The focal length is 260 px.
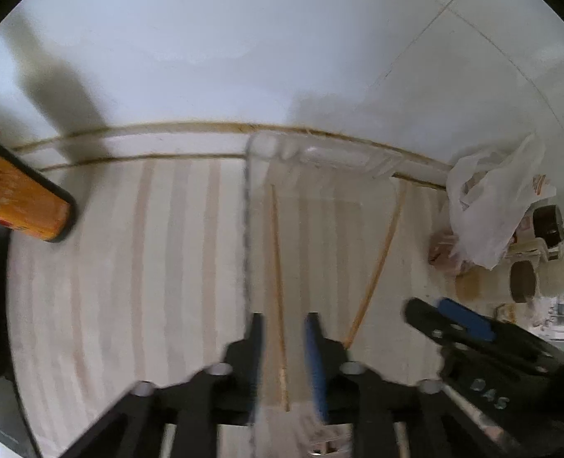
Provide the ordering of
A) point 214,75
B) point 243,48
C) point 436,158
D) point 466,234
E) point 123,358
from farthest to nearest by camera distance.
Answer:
point 436,158 → point 466,234 → point 123,358 → point 214,75 → point 243,48

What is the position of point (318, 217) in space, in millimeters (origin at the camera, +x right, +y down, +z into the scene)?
(40, -12, 274)

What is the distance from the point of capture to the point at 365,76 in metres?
0.17

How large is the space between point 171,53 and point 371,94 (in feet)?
0.54

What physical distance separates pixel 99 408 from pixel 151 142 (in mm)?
299

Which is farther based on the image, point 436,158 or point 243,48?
point 436,158

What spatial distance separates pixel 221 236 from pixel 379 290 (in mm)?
185

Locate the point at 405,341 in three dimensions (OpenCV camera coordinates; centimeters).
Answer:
(15.3, 13.4, 26.3)

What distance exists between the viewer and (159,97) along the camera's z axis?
0.18 metres

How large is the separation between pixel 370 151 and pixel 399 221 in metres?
0.10

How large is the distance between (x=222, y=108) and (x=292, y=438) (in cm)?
34.8

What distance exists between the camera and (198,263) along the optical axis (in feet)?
0.78

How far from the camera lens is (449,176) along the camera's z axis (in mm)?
253

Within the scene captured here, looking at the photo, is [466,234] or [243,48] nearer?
[243,48]

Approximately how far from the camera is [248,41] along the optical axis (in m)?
0.14

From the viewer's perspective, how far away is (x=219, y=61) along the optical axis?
15.6cm

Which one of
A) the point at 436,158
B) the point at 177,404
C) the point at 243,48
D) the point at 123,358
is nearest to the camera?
the point at 177,404

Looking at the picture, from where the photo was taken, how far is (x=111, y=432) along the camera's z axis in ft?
0.13

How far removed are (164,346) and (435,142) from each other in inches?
14.49

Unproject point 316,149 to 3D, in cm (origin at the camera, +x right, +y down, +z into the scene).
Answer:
(3.7, -8.7, 26.9)

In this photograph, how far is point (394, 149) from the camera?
275 mm

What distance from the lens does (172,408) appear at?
2.22 inches

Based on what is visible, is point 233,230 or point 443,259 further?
point 443,259
